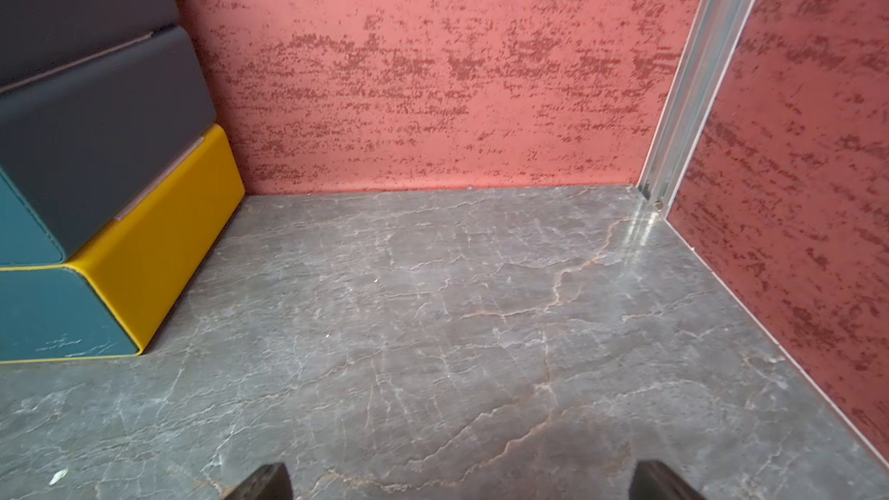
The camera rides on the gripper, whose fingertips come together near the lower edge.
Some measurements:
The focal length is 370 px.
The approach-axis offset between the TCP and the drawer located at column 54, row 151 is 132 mm.
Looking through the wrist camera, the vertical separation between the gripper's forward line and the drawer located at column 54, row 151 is 57 mm up.
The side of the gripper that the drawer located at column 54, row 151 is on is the left.
